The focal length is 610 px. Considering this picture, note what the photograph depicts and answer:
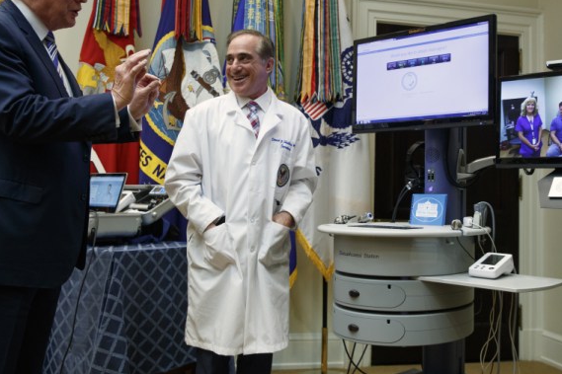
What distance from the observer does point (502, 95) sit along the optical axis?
2.25 metres

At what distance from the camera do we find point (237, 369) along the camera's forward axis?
2.10 metres

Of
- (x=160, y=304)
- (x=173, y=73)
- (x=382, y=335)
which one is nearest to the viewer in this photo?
(x=382, y=335)

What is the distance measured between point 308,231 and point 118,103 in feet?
6.13

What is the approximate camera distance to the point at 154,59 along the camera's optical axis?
3.08 meters

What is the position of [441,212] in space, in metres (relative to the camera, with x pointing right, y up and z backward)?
(0.56, -0.09, -2.15)

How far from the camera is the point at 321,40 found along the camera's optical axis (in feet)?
10.5

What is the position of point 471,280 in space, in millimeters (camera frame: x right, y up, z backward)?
(579, -285, -1851)

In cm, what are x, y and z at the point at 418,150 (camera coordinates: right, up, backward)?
(84, 22, -370)

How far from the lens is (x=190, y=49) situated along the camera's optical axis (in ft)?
10.3

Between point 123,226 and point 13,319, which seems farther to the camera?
point 123,226

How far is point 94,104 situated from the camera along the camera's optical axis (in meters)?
1.36

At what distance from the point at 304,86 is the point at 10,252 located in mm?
2085

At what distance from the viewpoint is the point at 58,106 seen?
1.33 m

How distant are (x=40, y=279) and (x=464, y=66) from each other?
59.5 inches

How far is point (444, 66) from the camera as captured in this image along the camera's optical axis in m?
2.15

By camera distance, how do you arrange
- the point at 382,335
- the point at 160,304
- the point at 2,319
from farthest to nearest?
the point at 160,304 > the point at 382,335 > the point at 2,319

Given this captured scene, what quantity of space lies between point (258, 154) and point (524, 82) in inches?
39.9

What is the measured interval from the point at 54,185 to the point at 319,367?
2.38 meters

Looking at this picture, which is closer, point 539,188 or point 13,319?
point 13,319

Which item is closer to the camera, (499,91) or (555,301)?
(499,91)

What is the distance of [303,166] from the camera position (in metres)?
2.22

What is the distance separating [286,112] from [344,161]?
106cm
